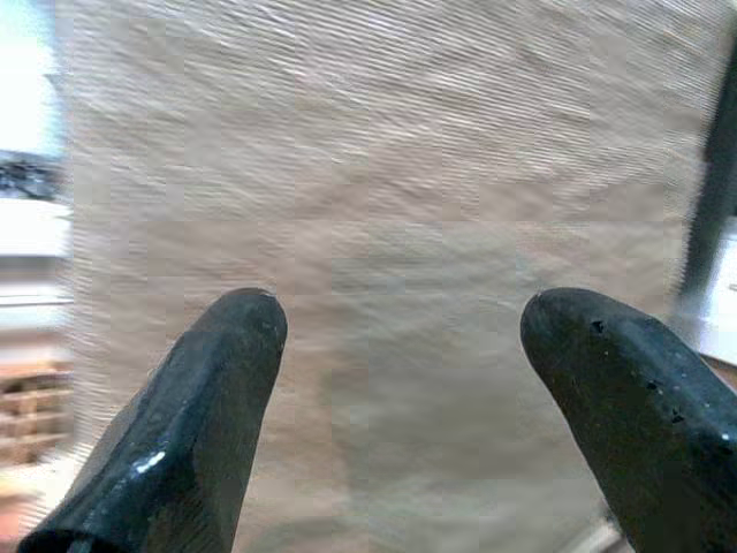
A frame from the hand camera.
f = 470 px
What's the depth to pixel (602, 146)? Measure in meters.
About 0.204 meters.
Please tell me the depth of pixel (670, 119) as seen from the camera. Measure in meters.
Estimated at 0.232 meters.
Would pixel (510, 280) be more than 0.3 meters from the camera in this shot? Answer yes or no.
no
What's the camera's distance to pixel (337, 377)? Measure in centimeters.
Close to 15.6 centimeters.
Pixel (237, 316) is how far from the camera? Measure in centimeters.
It's 8.0 centimeters away.
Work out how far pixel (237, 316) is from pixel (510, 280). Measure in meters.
My estimate is 0.135 meters.
